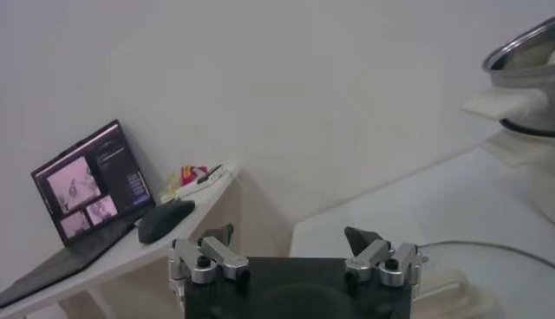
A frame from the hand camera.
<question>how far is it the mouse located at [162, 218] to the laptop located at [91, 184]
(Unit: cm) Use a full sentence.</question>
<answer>The vector from the mouse located at [162, 218] to the laptop located at [91, 184] has a length of 45.6 cm.</answer>
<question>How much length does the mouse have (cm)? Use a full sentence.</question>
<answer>The longest side of the mouse is approximately 9.8 cm.</answer>
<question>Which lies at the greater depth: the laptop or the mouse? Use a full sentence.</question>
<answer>For the laptop versus the mouse, the deeper object is the laptop.</answer>
